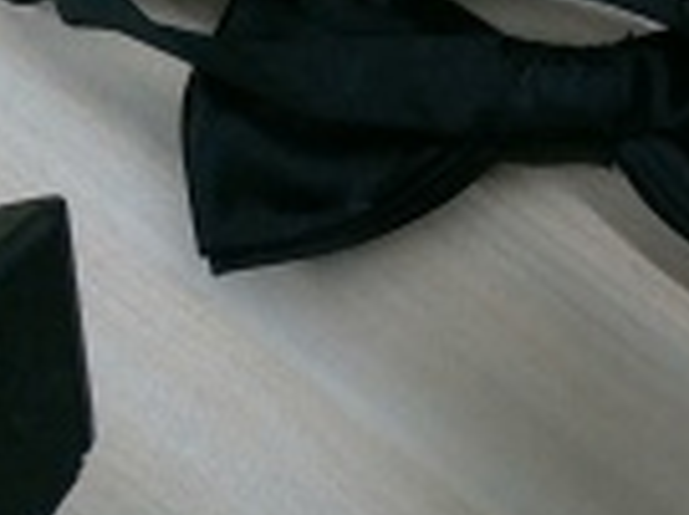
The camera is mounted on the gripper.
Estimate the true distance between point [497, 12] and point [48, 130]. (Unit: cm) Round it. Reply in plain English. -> ~7 cm
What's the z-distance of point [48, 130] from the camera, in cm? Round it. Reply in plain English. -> It's 17 cm away.
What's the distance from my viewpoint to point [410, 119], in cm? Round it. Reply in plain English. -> Point [410, 119] sits about 14 cm away.
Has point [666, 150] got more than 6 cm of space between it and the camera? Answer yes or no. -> Yes
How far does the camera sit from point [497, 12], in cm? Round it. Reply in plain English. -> The camera is 16 cm from point [497, 12].
